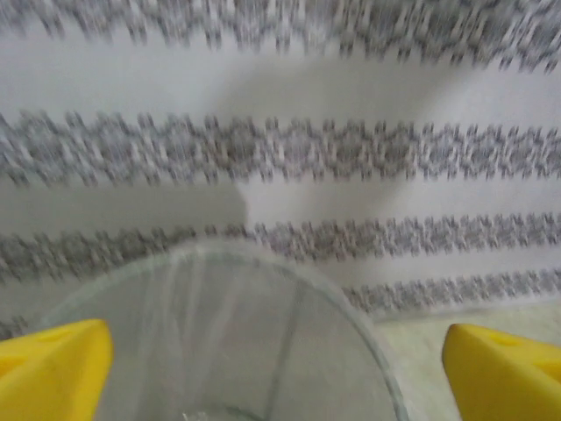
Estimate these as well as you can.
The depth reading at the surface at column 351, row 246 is 476 millimetres.
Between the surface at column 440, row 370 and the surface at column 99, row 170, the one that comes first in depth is the surface at column 99, row 170.
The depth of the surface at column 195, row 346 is 365 millimetres.
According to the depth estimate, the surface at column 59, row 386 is 74 millimetres from the camera.
